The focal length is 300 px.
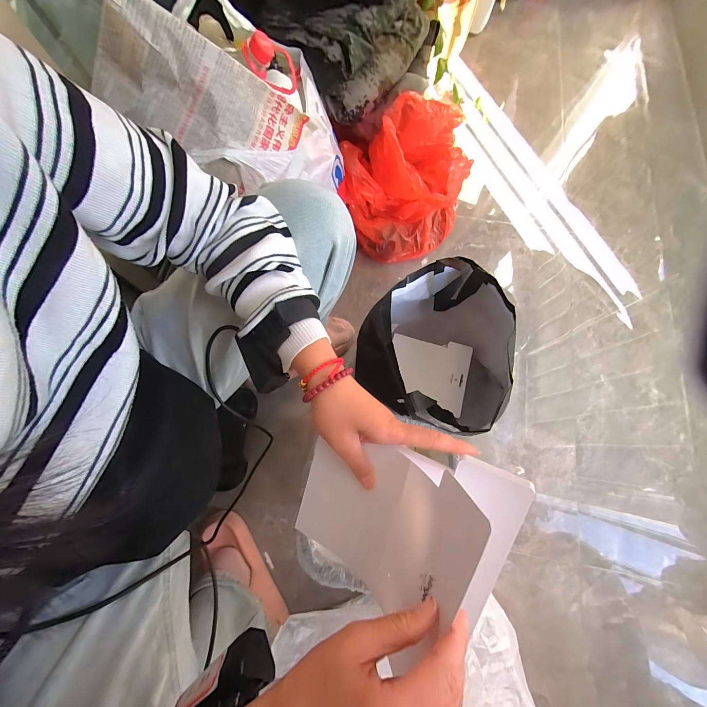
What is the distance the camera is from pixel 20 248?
159 mm

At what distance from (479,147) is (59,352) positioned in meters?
1.125

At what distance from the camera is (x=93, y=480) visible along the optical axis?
216mm

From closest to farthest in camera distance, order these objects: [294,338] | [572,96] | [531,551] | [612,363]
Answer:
[294,338] → [531,551] → [612,363] → [572,96]

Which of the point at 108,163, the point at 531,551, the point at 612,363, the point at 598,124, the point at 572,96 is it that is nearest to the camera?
the point at 108,163

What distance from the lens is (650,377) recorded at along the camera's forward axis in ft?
2.304

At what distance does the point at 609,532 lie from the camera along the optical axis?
0.611m

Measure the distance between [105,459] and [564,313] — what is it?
3.016 ft

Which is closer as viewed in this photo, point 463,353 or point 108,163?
point 108,163

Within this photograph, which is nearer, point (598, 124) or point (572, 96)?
point (572, 96)

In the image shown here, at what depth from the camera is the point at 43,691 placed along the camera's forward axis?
0.790ft

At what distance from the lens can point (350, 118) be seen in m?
0.642

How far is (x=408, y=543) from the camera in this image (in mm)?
242

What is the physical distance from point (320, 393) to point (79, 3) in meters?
0.797

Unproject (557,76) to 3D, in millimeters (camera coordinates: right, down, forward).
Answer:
(732, -992, 1069)

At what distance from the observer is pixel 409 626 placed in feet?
0.603

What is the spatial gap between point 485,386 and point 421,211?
1.456 ft

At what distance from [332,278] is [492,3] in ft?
5.128

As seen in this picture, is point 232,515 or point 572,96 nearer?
point 232,515

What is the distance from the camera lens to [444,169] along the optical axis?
0.732 meters

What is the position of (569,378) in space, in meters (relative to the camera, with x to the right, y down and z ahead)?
(0.513, 0.059, 0.708)

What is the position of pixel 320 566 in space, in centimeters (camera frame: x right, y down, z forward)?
(-4.1, 26.6, 37.2)

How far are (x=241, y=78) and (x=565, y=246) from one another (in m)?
0.879
